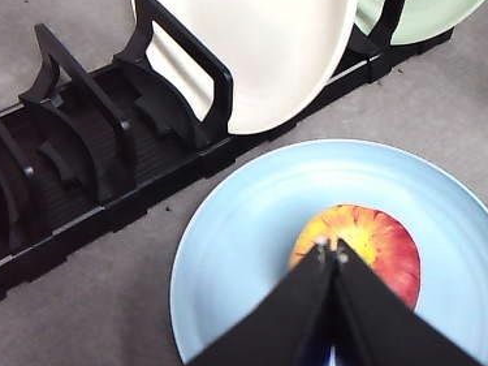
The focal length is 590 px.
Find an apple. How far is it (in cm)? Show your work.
Location: (375, 235)
Opposite edges: (305, 228), (419, 267)
Size in the image = √((419 − 305)² + (267 − 228)²) = 120 px
Real size ≈ 6.5 cm
Depth = focal length × real size ÷ size in the image = 590 × 6.5 ÷ 120 = 32.0 cm
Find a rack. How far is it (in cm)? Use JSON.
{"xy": [54, 156], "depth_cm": 37.6}
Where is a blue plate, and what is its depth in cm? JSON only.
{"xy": [236, 245], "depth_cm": 36.4}
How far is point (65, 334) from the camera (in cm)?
32.3
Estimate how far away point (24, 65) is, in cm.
44.7
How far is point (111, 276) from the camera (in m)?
0.35
